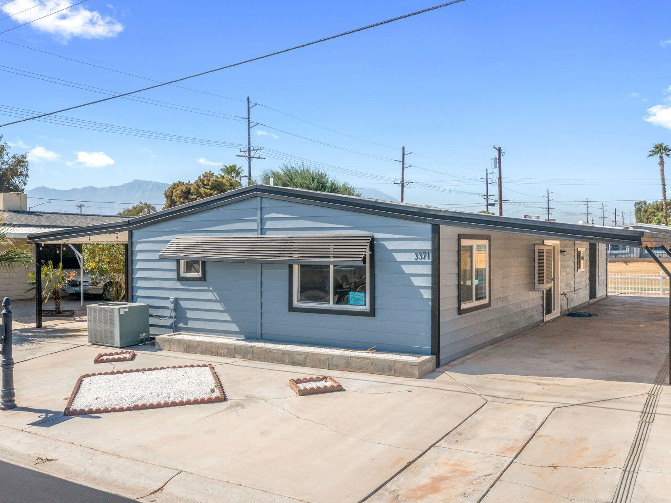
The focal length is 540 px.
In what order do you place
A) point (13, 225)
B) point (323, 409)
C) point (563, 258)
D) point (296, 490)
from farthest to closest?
1. point (13, 225)
2. point (563, 258)
3. point (323, 409)
4. point (296, 490)

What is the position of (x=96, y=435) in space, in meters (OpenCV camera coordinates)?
(-2.70, 2.08, 5.99)

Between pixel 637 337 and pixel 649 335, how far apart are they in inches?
19.5

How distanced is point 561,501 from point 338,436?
2320 mm

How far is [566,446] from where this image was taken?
5620 millimetres

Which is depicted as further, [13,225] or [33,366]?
[13,225]

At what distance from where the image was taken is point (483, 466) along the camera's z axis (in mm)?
5200

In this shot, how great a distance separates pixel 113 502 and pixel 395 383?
4467mm

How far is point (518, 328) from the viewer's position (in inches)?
488

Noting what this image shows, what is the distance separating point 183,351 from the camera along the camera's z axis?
33.9 ft

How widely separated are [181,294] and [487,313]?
20.3ft

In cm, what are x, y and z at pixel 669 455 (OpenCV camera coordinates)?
(320, 196, 532)

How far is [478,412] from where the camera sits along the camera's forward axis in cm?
676

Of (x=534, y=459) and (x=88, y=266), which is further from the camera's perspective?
(x=88, y=266)

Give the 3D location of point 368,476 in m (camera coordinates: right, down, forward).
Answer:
(0.30, 2.06, 4.97)

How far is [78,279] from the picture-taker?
1968cm

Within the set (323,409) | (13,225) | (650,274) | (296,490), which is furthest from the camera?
(650,274)

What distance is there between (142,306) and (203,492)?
23.6 ft

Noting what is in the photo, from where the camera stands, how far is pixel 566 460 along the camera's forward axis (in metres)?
5.30

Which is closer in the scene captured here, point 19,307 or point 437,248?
point 437,248

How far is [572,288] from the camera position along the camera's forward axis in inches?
665

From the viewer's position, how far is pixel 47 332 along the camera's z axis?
1284 centimetres

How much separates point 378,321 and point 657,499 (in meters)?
5.04
